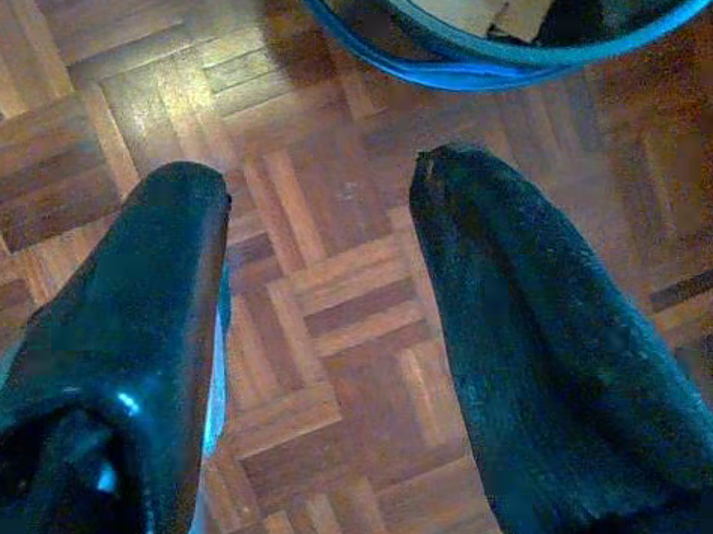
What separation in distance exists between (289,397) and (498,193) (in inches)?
25.94

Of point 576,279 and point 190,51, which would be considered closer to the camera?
point 576,279

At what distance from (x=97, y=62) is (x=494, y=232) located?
0.613 m

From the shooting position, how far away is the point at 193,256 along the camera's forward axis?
7.0cm

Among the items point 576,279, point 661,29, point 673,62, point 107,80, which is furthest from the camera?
point 673,62

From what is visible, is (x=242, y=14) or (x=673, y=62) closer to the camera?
(x=242, y=14)

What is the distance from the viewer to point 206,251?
75 millimetres

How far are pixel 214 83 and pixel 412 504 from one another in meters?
0.544

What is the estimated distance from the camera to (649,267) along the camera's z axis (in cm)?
77.3

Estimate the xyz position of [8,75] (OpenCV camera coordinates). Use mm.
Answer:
(-346, -189, 566)

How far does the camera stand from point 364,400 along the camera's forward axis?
72.1 cm

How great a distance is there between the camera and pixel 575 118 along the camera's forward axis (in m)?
0.706

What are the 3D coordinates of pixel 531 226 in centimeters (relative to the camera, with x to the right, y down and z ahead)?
(2.0, -0.5, 7.0)

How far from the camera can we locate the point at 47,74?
57.3 cm

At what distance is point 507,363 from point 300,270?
2.010 feet

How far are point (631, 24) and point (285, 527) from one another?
643mm

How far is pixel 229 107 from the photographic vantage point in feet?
2.029

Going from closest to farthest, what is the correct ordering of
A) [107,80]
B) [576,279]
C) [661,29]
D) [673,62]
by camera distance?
[576,279] < [661,29] < [107,80] < [673,62]

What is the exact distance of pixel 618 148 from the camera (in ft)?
2.386

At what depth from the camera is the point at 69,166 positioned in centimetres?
59.7

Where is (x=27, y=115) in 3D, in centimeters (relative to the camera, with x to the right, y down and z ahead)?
(-33.1, -15.2, 57.8)

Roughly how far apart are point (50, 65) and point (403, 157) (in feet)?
1.239
